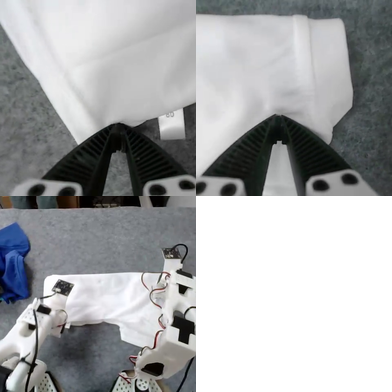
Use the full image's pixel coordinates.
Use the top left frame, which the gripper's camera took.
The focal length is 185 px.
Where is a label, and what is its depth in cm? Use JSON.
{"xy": [171, 122], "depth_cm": 11.9}
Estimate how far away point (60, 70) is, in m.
0.11
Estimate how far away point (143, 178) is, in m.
0.08
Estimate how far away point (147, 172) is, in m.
0.09
